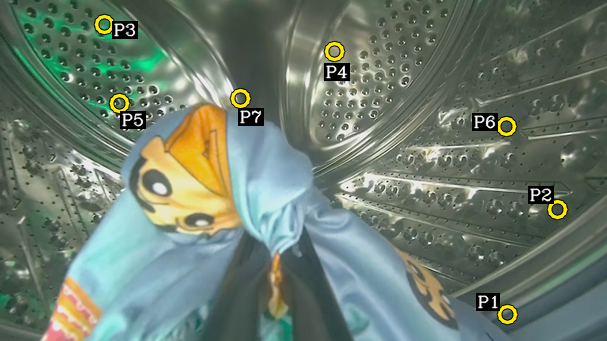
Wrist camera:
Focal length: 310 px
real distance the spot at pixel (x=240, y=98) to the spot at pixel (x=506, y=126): 268 millimeters.
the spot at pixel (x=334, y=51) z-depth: 346 millimeters.
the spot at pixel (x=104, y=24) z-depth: 292 millimeters.
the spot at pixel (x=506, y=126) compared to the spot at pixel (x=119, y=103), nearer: The spot at pixel (x=506, y=126).
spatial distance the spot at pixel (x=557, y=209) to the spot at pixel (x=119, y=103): 432 millimeters.
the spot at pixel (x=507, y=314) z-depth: 159 millimeters.
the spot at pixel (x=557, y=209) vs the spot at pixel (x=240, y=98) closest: The spot at pixel (x=557, y=209).
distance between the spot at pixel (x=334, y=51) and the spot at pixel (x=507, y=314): 286 millimeters.
